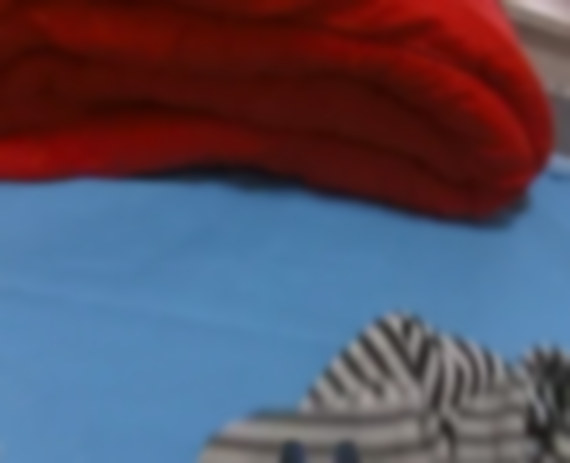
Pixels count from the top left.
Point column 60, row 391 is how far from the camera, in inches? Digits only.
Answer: 12.0
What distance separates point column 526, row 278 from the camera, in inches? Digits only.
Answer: 17.5
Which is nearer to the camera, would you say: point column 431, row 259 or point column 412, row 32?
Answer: point column 412, row 32
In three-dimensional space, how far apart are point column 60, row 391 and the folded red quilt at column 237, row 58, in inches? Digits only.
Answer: 10.6
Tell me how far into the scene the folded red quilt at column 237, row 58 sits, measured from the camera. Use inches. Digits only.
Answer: 15.5
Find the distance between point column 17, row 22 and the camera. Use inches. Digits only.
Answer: 14.4
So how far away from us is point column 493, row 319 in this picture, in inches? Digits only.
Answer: 15.6
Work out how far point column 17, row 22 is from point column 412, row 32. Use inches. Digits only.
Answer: 12.2
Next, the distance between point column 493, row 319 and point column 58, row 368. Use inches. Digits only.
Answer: 12.9
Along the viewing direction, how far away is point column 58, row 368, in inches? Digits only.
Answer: 12.6
